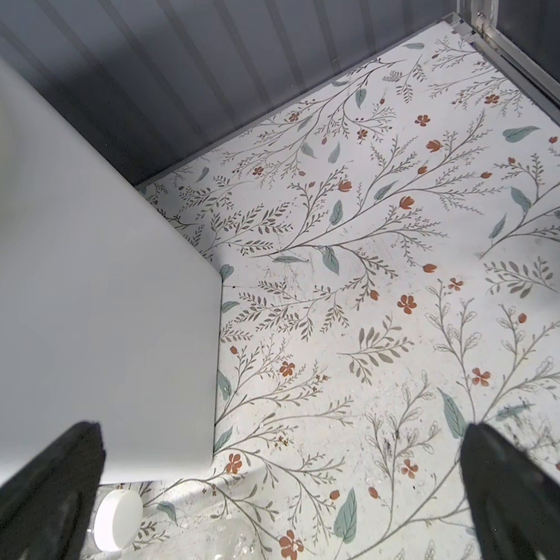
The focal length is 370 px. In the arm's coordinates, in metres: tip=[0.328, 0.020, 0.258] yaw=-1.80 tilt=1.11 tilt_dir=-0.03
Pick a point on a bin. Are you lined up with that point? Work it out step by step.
Bin: pixel (31, 310)
Spot straight below the gripper: (397, 483)
Offset right in the image ≈ -0.157 m
Offset up in the image ≈ 0.071 m
Image right, in the arm's axes = (cos(yaw), sin(yaw)) = (cos(-1.80), sin(-1.80)) = (-0.227, -0.974)
Image up, in the arm's axes = (-sin(yaw), cos(yaw)) = (0.974, -0.227)
Move = offset right × image right + offset up × image up = -0.157 × (-0.227, -0.974) + 0.071 × (0.974, -0.227) = (0.105, 0.137) m
Goal = tip + move = (0.328, 0.020) + (0.105, 0.137) = (0.433, 0.157) m
Length of the move = √(0.105² + 0.137²) = 0.173 m
Lined up (within 0.02 m)? 0.173 ≥ 0.02, so no
